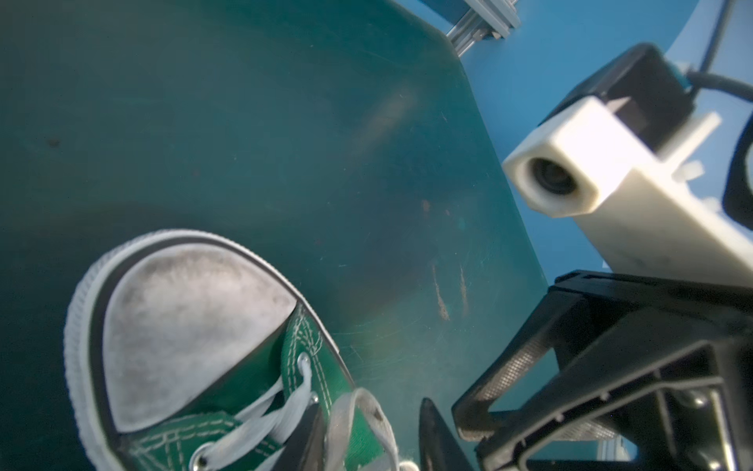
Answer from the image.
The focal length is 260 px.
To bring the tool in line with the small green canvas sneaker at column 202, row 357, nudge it left.
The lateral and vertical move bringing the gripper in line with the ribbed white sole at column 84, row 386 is 0.080 meters left and 0.024 meters up.
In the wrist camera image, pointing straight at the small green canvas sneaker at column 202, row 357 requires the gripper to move up.
